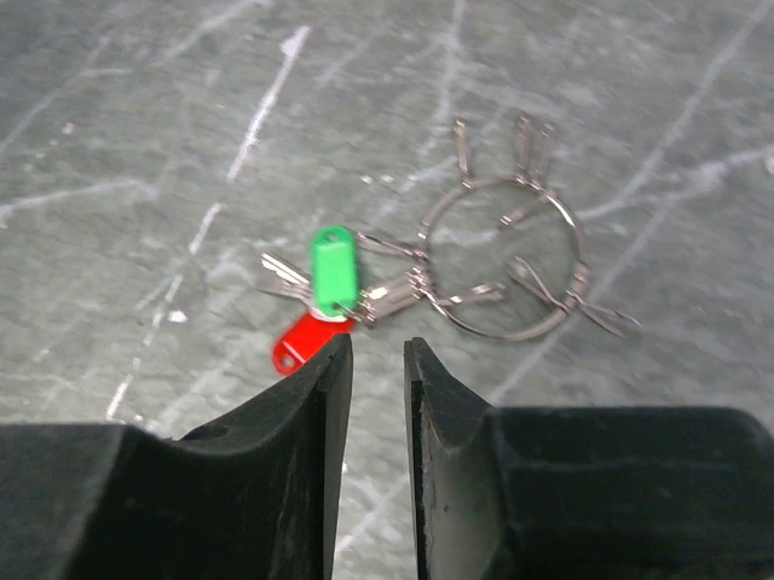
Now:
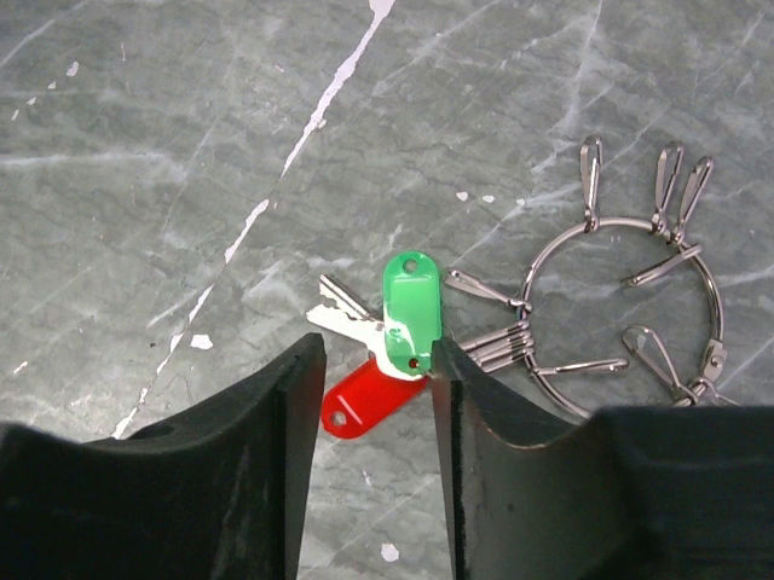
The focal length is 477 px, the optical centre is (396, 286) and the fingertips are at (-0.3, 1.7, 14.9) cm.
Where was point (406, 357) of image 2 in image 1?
[331, 303]
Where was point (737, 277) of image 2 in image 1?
[591, 211]
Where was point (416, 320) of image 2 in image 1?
[339, 278]
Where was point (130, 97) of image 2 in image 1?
[111, 142]
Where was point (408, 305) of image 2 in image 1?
[332, 267]
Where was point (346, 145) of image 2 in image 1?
[275, 154]
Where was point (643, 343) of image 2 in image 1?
[523, 272]
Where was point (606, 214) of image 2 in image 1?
[480, 177]
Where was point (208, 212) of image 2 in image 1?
[175, 218]
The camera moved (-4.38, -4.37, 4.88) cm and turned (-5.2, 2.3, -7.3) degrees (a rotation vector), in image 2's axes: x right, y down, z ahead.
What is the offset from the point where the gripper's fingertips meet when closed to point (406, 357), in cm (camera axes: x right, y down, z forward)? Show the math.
Same point in image 1: (331, 303)
Lens distortion: small
With the camera's turn undone = (331, 303) rotated by (5.2, -2.3, 7.3) degrees = (312, 250)
Parallax in y = 250 - 357 = -107 px
Pixels from centre = 250 - 286 = -36 px
Depth = (focal length · move down - pixels from centre · move ahead) / parallax = (477 · (-4.37) - (-36) · 4.88) / (-107) = (-2084.49 - (-175.68)) / (-107) = -1908.81 / (-107) = 17.8 cm
Right of the camera = (x - centre x) · depth / focal length = (406 - 396) · 17.8 / 477 = 0.4 cm
Down from the camera = (y - centre y) · depth / focal length = (357 - 286) · 17.8 / 477 = 2.6 cm
Offset = (right, down, depth) - fingertips = (0.4, 2.6, 17.8) - (-0.3, 1.7, 14.9) = (0.7, 0.9, 2.9) cm
Between the fingers? no
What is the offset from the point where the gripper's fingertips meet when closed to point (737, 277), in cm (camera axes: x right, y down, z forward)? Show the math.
Same point in image 1: (591, 211)
Lens distortion: small
With the camera's turn undone = (591, 211) rotated by (5.2, -2.3, 7.3) degrees = (583, 192)
Parallax in x = 583 - 737 = -154 px
Pixels from centre = 583 - 396 = 187 px
Depth = (focal length · move right - pixels from centre · move ahead) / parallax = (477 · (-4.38) - 187 · 4.88) / (-154) = (-2089.26 - 912.56) / (-154) = -3001.82 / (-154) = 19.5 cm
Right of the camera ≈ 14.1 cm
Down from the camera ≈ -0.4 cm
Offset = (right, down, depth) - fingertips = (14.1, -0.4, 19.5) - (-0.3, 1.7, 14.9) = (14.4, -2.1, 4.6) cm
Between the fingers? no
